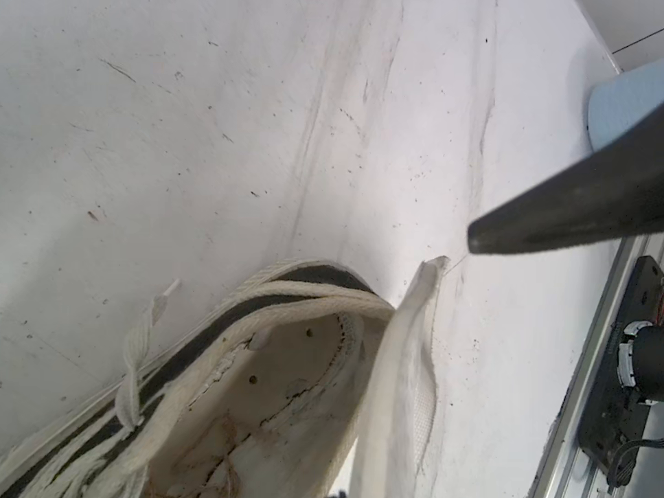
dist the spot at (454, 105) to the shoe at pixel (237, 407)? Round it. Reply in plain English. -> Going straight from the spot at (454, 105) to the shoe at pixel (237, 407) covers 0.25 m.
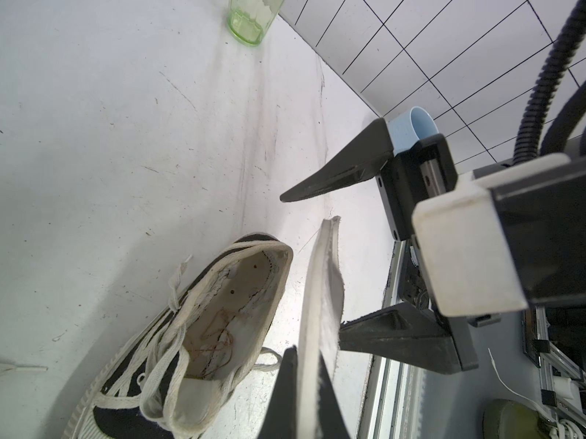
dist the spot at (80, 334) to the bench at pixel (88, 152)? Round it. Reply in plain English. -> Going straight from the spot at (80, 334) to the bench at pixel (88, 152) covers 0.16 m.
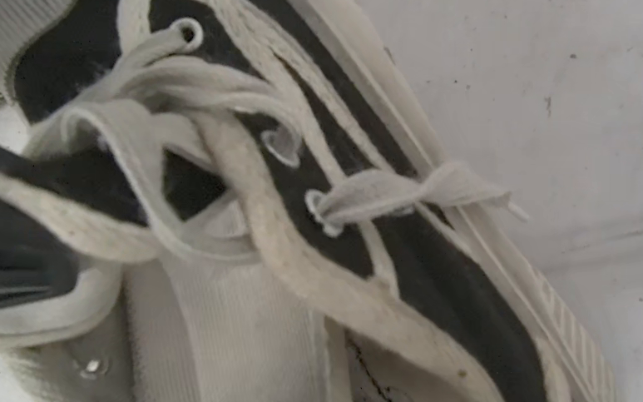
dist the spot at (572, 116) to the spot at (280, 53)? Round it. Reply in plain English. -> Going straight from the spot at (572, 116) to the spot at (280, 53) covers 0.11 m.
